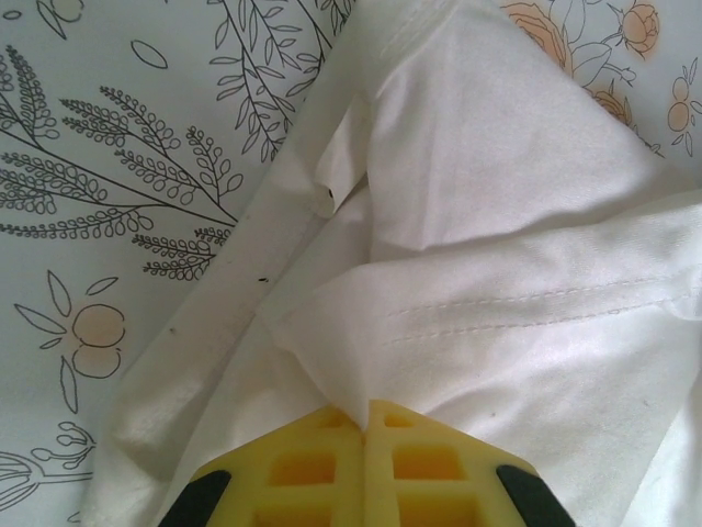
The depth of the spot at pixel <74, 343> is 94 mm.
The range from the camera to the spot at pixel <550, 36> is 135 mm.
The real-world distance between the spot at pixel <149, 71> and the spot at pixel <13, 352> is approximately 67 mm.
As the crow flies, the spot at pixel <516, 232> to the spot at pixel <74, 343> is 103 mm.
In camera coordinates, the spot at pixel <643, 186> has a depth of 107 mm.
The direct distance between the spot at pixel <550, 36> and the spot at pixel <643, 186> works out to 61 mm.
